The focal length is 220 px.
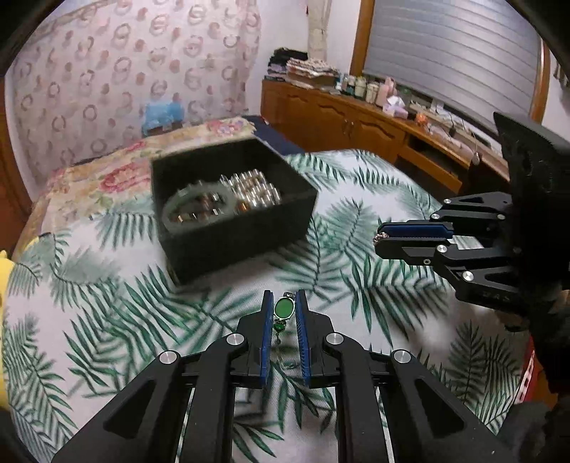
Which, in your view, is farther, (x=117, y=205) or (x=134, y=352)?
(x=117, y=205)

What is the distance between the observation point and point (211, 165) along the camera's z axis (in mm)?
231

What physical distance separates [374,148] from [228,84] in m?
1.42

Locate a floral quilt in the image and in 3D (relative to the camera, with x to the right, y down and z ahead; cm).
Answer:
[118,167], at (-83.5, -37.6, 81.4)

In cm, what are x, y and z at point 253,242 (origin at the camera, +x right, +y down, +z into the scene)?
(-2.5, 0.0, 17.7)

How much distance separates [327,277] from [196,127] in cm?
133.2

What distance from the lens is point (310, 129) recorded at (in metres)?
1.53

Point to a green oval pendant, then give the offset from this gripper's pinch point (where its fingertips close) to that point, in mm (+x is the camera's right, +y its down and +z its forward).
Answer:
(284, 308), offset (0, 3, -8)

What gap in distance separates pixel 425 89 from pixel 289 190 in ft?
5.44

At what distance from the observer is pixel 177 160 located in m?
0.21

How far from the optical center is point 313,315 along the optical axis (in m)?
0.10

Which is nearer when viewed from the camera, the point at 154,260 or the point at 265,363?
the point at 265,363

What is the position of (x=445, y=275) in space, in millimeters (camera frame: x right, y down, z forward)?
(100, 20, 109)

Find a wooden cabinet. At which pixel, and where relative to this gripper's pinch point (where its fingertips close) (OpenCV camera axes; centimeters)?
(356, 124), offset (45.4, -78.0, 106.5)

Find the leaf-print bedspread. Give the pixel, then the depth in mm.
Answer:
(106, 320), 129 mm

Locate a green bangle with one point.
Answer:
(194, 199)

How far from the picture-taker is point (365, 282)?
0.19m

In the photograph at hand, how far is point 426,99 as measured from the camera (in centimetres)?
109.9

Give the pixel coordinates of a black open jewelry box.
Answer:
[228,228]

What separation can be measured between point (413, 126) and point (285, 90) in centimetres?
112.4

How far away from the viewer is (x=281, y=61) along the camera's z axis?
148.4 cm

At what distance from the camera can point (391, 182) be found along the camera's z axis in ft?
1.07
